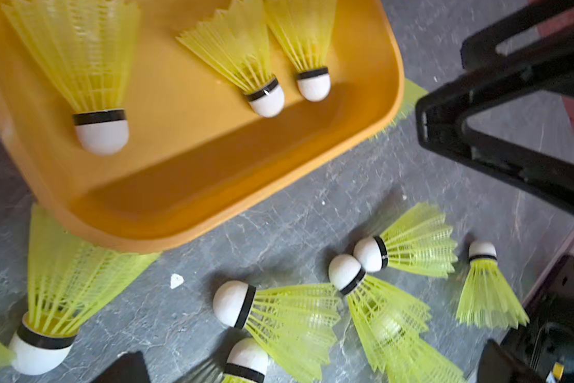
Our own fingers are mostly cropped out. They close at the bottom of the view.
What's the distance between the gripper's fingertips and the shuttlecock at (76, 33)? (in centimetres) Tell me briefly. Approximately 18.3cm.
